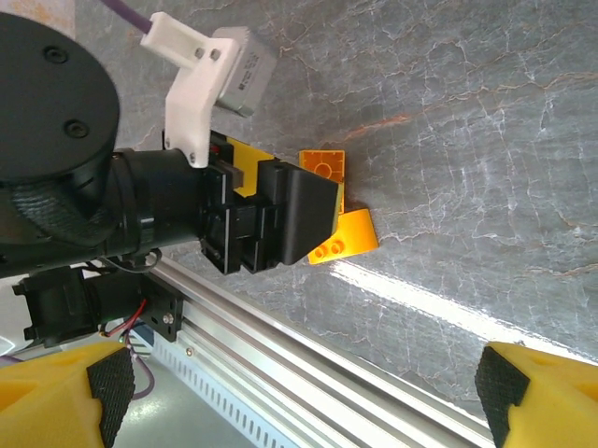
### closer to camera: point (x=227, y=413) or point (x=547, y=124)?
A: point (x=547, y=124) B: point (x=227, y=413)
A: point (x=547, y=124)

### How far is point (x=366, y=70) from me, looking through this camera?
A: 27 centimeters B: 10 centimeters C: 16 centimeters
A: 27 centimeters

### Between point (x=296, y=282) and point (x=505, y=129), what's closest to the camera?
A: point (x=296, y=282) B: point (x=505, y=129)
B: point (x=505, y=129)

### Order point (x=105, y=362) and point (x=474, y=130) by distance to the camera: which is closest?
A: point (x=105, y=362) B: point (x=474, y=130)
A: point (x=105, y=362)

